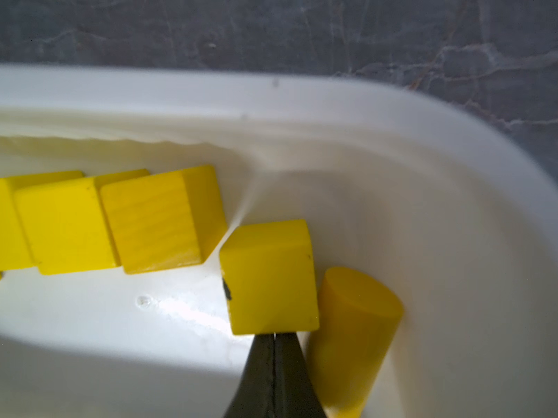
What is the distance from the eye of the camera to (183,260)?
0.254 feet

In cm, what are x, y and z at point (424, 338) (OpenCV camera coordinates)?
(6.8, 5.7, 11.4)

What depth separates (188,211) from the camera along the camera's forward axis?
0.243 ft

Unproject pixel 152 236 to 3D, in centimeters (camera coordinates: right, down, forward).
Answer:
(-4.2, 0.8, 7.6)

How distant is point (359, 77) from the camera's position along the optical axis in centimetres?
9.2

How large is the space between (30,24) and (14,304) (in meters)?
0.129

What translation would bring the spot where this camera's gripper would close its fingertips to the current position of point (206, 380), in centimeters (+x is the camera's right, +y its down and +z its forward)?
(-3.6, 3.6, 2.7)

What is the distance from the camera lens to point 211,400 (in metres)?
0.125

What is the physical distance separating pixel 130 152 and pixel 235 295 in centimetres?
7.3

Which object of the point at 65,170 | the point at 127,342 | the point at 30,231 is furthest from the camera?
the point at 127,342

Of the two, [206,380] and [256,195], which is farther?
[206,380]

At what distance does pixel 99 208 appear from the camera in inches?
2.96

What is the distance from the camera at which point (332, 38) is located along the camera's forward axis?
0.090 metres

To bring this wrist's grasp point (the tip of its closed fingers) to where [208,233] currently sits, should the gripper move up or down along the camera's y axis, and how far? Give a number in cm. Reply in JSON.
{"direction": "up", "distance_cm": 4.0}

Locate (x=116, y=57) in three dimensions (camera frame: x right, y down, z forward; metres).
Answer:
(-0.069, -0.059, 0.095)

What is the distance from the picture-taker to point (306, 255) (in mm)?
77

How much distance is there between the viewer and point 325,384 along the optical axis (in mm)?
90

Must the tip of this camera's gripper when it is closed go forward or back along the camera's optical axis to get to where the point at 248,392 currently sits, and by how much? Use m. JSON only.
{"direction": "back", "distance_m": 0.034}

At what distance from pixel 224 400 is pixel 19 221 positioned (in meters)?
0.118

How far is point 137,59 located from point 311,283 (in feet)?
0.355

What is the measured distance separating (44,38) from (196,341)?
14.5 centimetres

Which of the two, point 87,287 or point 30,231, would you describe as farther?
point 87,287

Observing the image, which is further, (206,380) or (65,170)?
(206,380)

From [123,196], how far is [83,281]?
0.244ft

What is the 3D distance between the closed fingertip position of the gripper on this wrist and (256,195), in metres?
0.054

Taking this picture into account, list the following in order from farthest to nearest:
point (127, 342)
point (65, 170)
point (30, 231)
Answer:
point (127, 342), point (65, 170), point (30, 231)

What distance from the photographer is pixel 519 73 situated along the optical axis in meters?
0.090
